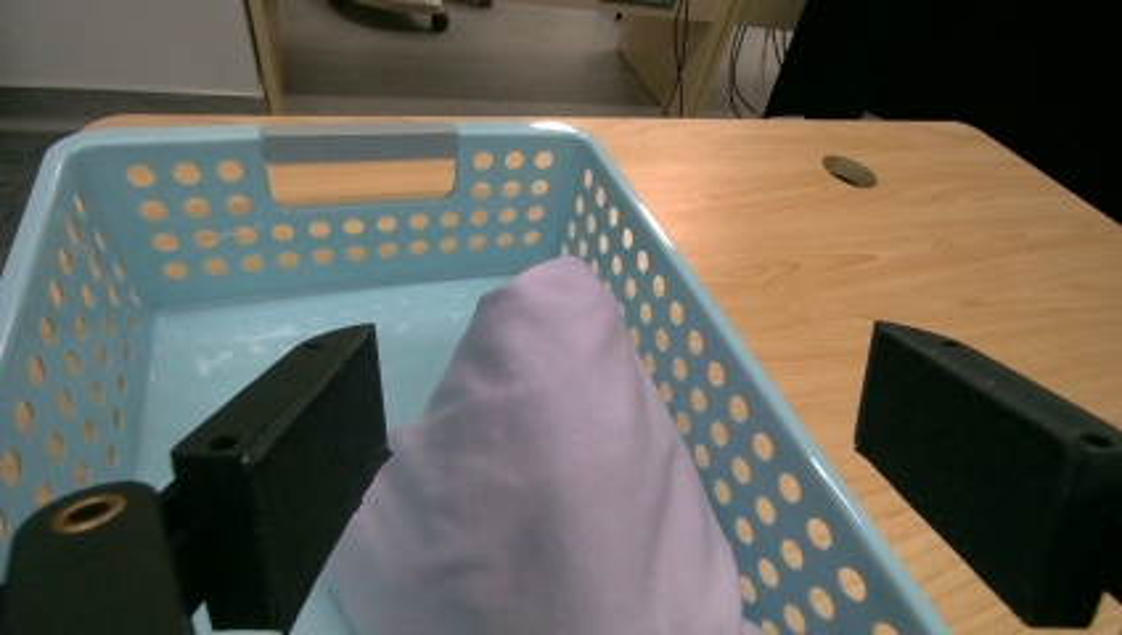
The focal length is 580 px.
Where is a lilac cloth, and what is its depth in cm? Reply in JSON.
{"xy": [535, 527], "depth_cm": 13.8}
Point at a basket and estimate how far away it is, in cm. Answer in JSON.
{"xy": [175, 276], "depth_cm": 24.9}
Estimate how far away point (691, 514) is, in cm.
15.1
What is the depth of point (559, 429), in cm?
14.4
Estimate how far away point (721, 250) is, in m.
0.37
